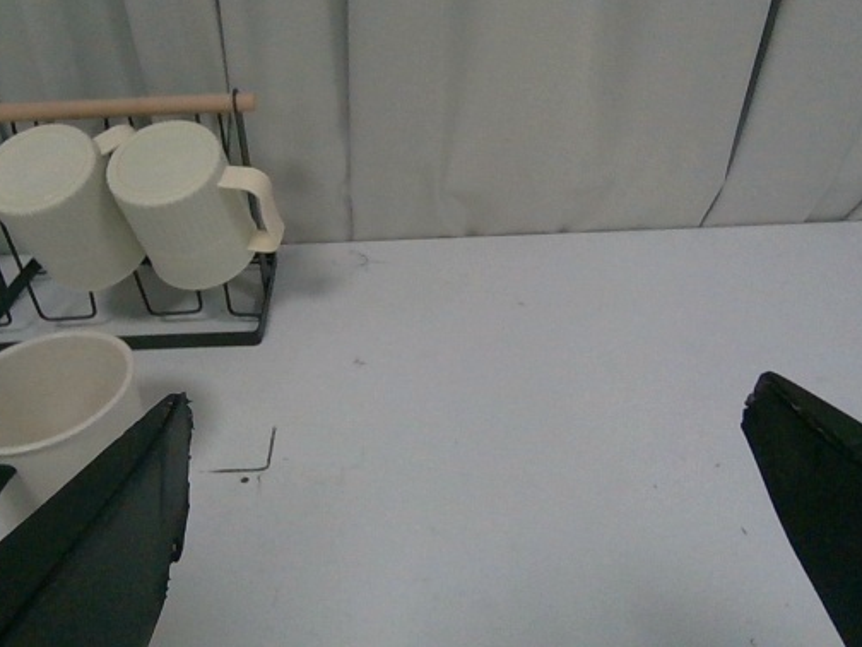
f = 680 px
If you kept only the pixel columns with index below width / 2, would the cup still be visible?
yes
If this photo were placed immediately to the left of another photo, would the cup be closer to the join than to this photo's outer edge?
no
